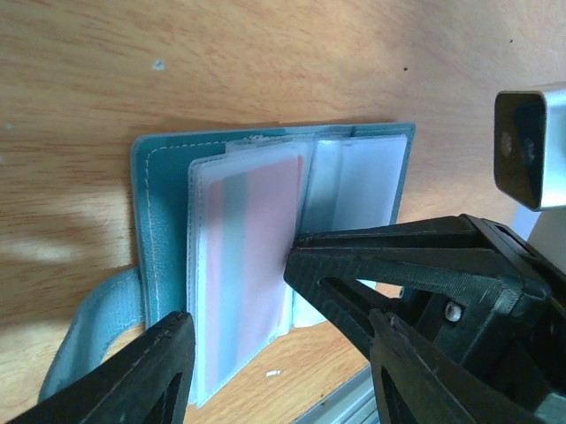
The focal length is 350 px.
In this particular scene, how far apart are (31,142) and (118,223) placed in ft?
0.10

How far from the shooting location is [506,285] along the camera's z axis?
108mm

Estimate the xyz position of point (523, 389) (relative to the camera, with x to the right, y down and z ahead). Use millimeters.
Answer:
(75, 56, 106)

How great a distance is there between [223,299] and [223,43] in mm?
83

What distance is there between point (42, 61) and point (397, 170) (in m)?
0.16

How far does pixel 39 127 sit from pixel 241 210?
59 millimetres

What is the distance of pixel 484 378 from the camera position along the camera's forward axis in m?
0.12

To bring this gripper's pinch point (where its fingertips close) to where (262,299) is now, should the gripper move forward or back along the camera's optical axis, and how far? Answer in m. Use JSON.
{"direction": "forward", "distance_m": 0.045}

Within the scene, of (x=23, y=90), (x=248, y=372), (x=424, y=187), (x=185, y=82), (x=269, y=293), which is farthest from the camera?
(x=424, y=187)

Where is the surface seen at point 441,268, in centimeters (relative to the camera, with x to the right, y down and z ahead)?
(5.4, 2.0, 11.6)

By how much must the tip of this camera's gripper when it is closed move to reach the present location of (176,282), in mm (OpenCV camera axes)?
(-35, -10, 18)

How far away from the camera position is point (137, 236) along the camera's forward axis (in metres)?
0.10

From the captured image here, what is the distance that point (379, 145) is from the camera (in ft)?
0.56

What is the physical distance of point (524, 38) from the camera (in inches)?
11.99

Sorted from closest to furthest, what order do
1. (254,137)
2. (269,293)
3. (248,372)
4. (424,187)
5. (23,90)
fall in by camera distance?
(23,90), (254,137), (269,293), (248,372), (424,187)

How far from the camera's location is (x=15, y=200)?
8.0cm

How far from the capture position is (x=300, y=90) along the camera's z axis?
0.13 metres

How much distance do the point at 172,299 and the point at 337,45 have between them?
0.12 meters

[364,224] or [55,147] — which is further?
[364,224]

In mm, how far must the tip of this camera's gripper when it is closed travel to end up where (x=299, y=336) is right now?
109

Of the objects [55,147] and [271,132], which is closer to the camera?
[55,147]

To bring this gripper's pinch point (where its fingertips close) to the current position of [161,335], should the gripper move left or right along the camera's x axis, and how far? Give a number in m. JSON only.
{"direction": "left", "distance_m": 0.028}

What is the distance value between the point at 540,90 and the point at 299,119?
82 millimetres

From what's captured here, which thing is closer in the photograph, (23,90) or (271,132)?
(23,90)

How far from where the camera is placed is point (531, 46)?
32.4 cm

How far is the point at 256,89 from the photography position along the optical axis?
0.389 ft

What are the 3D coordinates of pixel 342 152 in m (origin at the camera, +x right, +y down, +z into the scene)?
(0.028, -0.026, 0.156)
